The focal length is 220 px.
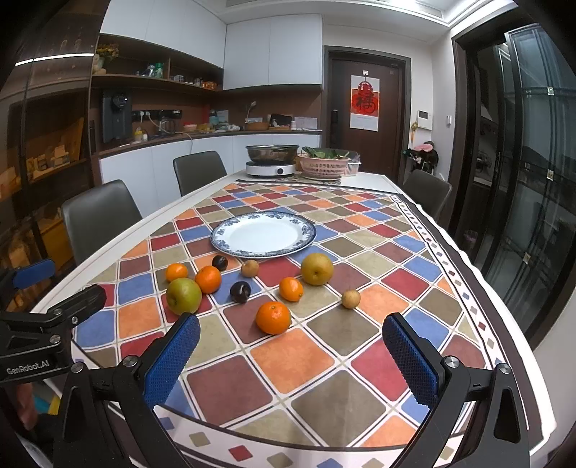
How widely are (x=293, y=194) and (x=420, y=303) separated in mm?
559

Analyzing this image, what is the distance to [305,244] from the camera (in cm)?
40.1

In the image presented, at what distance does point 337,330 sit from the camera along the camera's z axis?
24.7 centimetres

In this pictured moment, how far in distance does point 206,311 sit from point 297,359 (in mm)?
134

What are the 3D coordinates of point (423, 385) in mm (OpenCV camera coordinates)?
(49, 51, 60)

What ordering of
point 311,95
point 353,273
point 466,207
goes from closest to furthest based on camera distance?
point 353,273, point 466,207, point 311,95

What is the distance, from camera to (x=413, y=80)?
1.621 metres

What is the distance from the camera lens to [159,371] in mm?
63

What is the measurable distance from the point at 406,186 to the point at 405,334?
1037 mm

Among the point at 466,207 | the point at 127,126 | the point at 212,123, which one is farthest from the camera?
the point at 212,123

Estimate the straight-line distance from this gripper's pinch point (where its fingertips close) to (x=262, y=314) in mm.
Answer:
116

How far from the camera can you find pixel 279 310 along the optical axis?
23.5 centimetres

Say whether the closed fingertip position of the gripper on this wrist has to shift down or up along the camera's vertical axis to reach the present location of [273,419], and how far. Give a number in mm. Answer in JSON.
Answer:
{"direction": "down", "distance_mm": 113}

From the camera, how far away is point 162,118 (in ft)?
4.574

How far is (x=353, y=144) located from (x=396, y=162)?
1.790 ft

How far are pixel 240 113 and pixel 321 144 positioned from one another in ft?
3.272

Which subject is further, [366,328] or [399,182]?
[399,182]

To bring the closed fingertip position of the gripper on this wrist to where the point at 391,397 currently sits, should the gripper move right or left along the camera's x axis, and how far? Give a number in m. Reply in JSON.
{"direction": "right", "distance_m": 0.096}

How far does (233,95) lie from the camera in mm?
2009

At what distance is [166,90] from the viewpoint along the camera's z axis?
52.51 inches

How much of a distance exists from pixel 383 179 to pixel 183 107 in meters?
1.917

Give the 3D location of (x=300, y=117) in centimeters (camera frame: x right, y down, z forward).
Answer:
(9.1, -136.4, 204.5)

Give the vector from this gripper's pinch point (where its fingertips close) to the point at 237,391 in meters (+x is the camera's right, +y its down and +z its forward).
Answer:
(-0.052, 0.099, 0.045)

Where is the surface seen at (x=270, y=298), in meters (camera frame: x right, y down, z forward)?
(-0.028, 0.068, 0.296)

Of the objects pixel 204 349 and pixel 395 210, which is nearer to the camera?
pixel 204 349

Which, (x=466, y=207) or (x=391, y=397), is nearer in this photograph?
(x=391, y=397)

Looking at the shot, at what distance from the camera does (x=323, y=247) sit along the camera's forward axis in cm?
42.4
